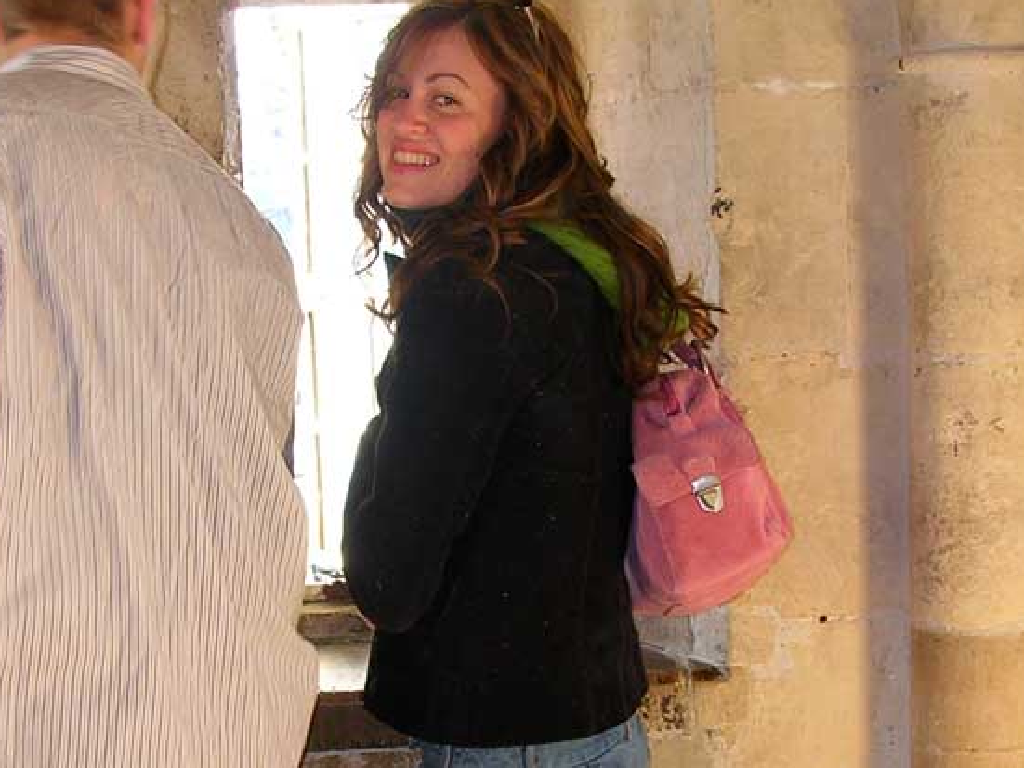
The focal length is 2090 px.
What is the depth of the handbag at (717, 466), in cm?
227.0
